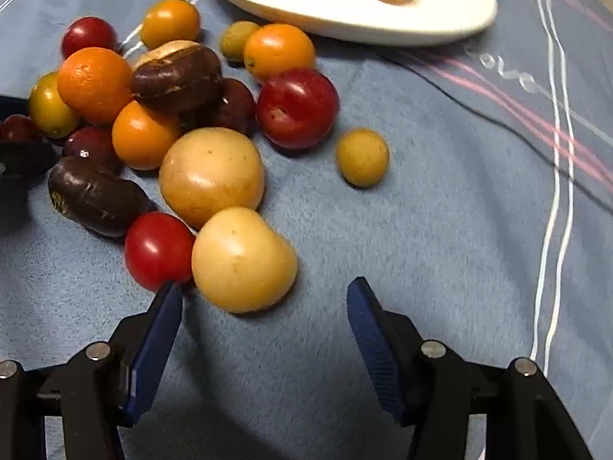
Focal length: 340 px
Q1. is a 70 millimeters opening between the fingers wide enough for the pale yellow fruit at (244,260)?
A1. yes

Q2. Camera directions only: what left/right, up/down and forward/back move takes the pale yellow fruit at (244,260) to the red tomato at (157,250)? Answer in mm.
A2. left: 33 millimeters; up: 1 millimeter; forward: 10 millimeters

